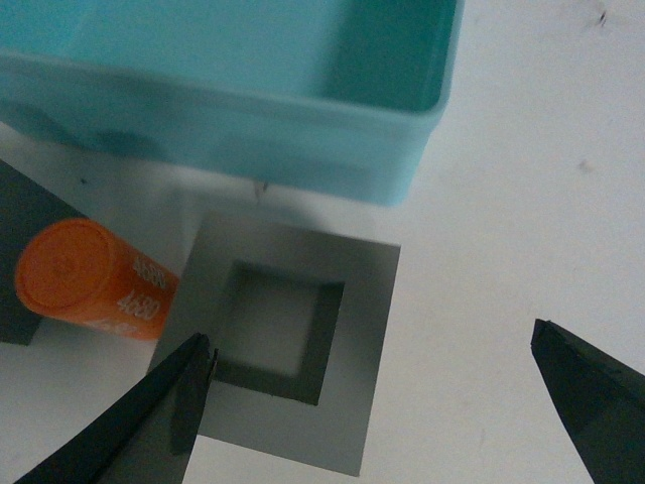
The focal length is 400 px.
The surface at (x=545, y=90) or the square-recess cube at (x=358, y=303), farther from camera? The surface at (x=545, y=90)
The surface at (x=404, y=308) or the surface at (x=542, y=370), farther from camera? The surface at (x=404, y=308)
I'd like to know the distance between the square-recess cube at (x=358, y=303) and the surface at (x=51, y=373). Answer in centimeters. Approx. 20.2 cm
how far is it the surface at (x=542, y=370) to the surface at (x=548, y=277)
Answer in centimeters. Approx. 16.1 cm
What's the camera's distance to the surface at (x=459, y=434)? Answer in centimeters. Approx. 21.3 cm
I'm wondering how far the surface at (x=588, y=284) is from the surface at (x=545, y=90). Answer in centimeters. Approx. 14.2 cm
